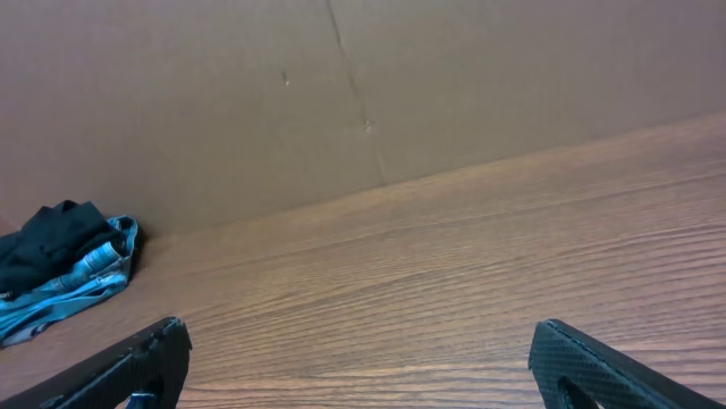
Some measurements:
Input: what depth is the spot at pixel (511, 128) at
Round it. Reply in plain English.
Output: The scene depth at the spot at pixel (511, 128) is 57 centimetres.
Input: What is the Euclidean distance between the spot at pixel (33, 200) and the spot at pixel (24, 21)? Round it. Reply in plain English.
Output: The spot at pixel (33, 200) and the spot at pixel (24, 21) sit about 37 centimetres from each other.
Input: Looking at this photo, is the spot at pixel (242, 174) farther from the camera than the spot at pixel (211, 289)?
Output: Yes
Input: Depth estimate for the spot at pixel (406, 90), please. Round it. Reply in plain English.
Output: The distance between the lens and the spot at pixel (406, 90) is 56 centimetres.
